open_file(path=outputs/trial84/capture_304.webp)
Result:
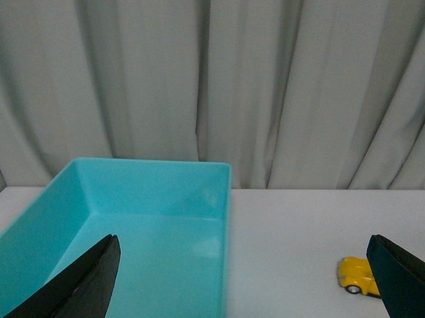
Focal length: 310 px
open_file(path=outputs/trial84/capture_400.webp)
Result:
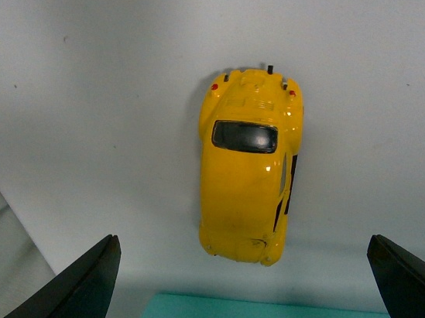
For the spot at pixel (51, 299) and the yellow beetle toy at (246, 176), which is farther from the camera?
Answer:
yellow beetle toy at (246, 176)
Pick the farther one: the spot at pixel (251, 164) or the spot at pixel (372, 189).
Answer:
spot at pixel (372, 189)
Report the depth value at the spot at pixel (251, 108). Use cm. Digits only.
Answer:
12.0
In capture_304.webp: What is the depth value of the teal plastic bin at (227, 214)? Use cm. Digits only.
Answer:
36.0
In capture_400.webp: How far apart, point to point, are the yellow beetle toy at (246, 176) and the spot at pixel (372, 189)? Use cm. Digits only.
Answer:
7.9
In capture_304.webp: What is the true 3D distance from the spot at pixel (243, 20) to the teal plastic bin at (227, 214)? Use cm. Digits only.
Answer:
25.3
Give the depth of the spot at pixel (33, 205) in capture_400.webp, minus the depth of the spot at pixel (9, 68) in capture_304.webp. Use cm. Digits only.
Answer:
-23.6
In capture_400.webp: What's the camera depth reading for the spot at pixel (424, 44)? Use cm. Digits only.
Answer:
12.6
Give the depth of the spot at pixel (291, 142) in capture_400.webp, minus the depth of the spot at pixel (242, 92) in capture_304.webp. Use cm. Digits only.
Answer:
-34.8
